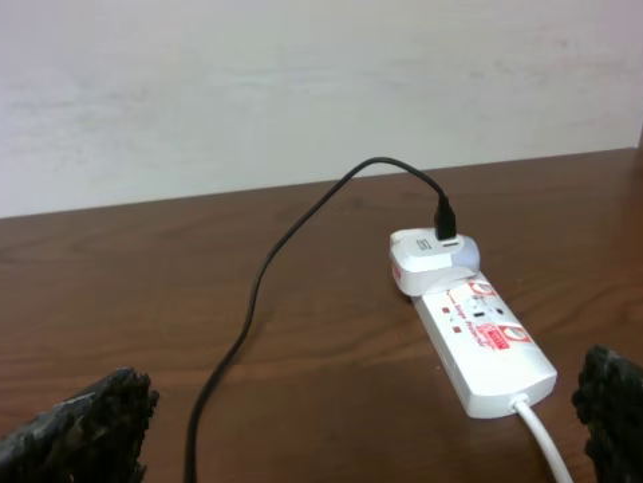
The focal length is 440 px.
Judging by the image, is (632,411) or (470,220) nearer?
(632,411)

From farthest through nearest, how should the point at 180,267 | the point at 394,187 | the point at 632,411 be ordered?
the point at 394,187 → the point at 180,267 → the point at 632,411

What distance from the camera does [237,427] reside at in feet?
0.94

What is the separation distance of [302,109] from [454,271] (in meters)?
0.33

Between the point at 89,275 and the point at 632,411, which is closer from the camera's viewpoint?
the point at 632,411

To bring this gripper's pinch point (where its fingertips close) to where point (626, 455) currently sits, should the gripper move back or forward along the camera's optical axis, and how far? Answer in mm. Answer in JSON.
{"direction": "back", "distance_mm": 18}

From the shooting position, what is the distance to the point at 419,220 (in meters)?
0.50

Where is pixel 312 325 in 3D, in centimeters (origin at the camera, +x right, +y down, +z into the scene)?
(-0.7, 7.0, 36.5)

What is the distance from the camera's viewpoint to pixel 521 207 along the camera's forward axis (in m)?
0.51

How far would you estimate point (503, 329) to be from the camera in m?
0.30

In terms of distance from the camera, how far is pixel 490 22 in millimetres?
541

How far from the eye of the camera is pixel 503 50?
1.837 ft

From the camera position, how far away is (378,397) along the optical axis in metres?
0.29

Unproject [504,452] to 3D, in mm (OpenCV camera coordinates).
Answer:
(109, 126, 251)

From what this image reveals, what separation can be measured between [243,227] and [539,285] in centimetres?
32.7

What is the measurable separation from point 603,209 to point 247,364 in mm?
439

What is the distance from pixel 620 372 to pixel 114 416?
0.314ft

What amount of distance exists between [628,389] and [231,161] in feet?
1.87

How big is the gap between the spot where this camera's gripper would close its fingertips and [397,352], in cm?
24.5

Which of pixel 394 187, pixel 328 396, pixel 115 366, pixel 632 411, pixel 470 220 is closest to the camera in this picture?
pixel 632 411

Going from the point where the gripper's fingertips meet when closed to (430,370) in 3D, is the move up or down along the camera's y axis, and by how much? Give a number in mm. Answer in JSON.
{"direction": "down", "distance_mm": 59}

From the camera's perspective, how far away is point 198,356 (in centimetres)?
34.6

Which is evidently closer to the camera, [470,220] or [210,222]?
[470,220]

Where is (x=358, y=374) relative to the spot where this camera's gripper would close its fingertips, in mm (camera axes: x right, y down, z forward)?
(21, 62, 220)

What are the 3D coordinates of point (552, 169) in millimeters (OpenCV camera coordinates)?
(332, -103, 602)

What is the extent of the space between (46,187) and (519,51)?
2.140 ft

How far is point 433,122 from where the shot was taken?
1.967 ft
